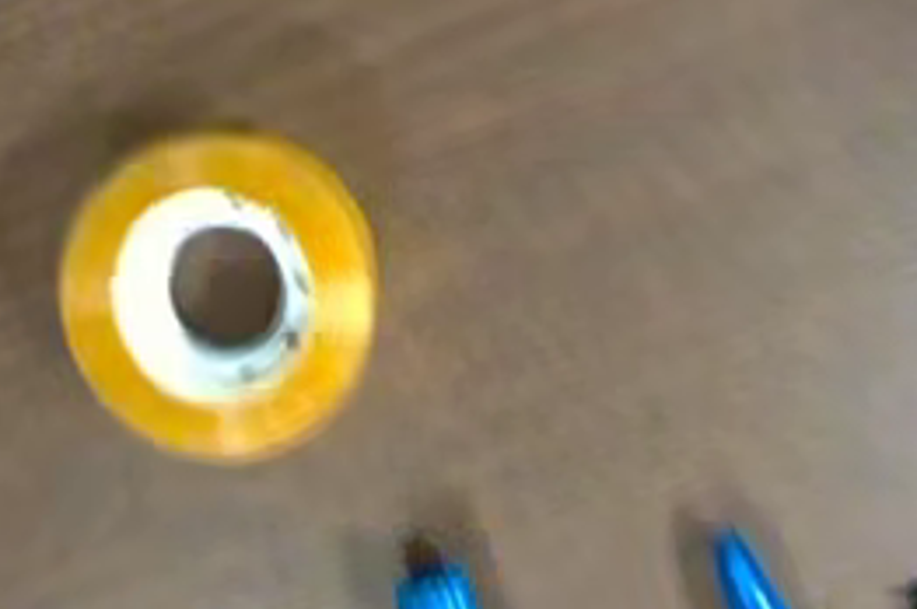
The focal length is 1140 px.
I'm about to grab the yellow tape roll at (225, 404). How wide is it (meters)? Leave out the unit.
0.053
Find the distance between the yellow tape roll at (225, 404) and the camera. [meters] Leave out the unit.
0.197
